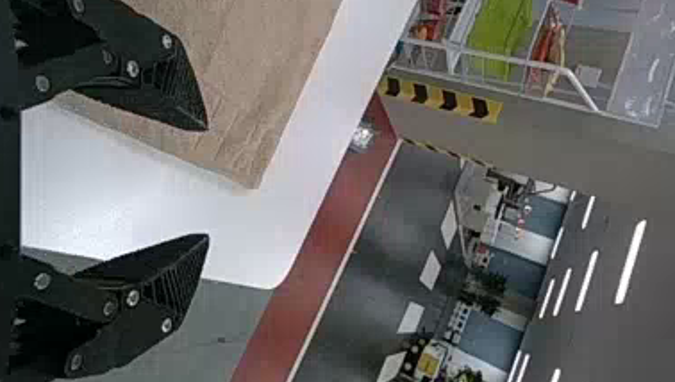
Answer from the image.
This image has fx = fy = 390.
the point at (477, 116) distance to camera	2.31m
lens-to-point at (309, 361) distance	3.23m
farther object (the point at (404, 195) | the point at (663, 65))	The point at (404, 195)
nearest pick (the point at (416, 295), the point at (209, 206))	The point at (209, 206)
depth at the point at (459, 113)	2.37m
